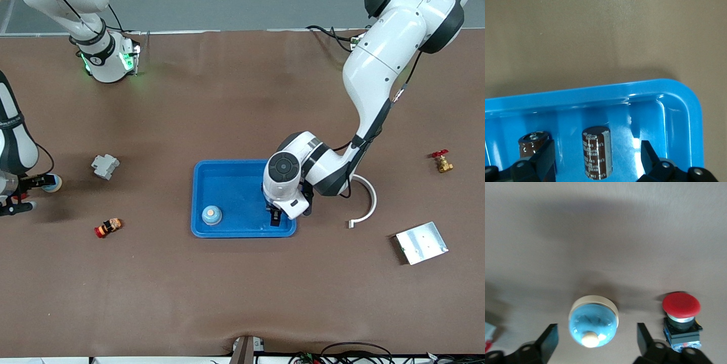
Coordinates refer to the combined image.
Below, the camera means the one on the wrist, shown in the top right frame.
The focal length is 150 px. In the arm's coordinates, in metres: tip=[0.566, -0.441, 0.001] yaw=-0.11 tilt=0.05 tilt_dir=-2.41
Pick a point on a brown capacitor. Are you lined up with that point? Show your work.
Brown capacitor: at (597, 152)
Going straight down, the gripper lands at: (598, 148)
Error right in the image ≈ 0.002 m
Error up in the image ≈ 0.006 m, after correcting for the viewing angle (in raw pixels, the point is below the landing spot)
Image right, in the arm's axes = (cos(yaw), sin(yaw)) = (cos(-0.11), sin(-0.11)) = (0.994, -0.110)
Image up, in the arm's axes = (-sin(yaw), cos(yaw)) = (0.110, 0.994)
Move = error right · image right + error up · image up = 0.002 · (0.994, -0.110) + 0.006 · (0.110, 0.994) = (0.003, 0.006) m
Target = tip + move = (0.566, -0.441) + (0.003, 0.006) = (0.569, -0.435) m
Distance to move = √(0.003² + 0.006²) = 0.007 m
Lined up (within 0.02 m)? 0.007 < 0.02, so yes
